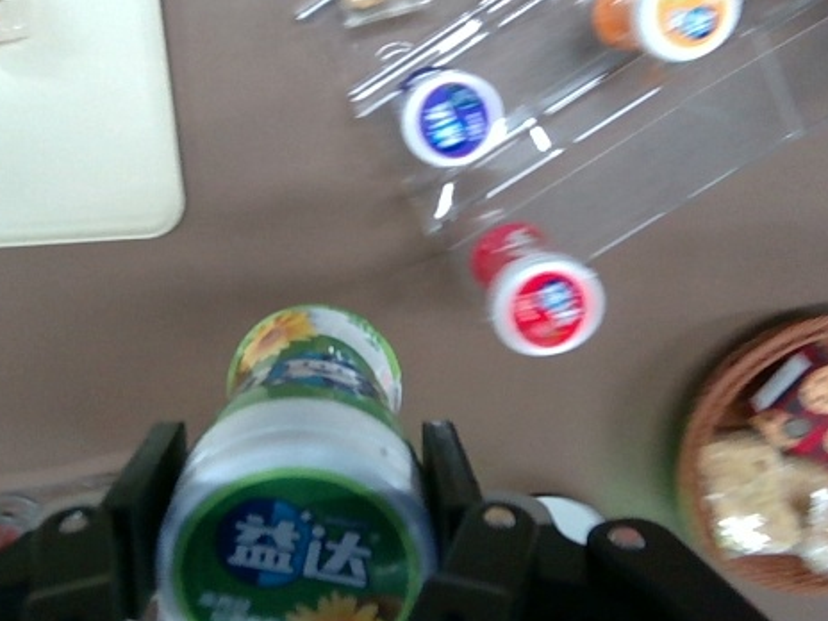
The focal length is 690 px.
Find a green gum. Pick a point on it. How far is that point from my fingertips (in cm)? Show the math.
Where the fingertips would meet: pixel (309, 448), depth ~ 15.5 cm
Green gum: pixel (300, 534), depth ~ 12.4 cm
Ahead = object depth - fingertip depth = 12.4 - 15.5 = -3.1 cm
Right of the fingertips ~ 0.0 cm
Down from the fingertips ~ 0.5 cm
Total distance = sqrt(ahead**2 + right**2 + down**2) = sqrt((-3.1)**2 + 0.0**2 + 0.5**2) = 3.1 cm
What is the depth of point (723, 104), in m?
0.574
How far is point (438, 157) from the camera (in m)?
0.405
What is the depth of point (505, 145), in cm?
57.7
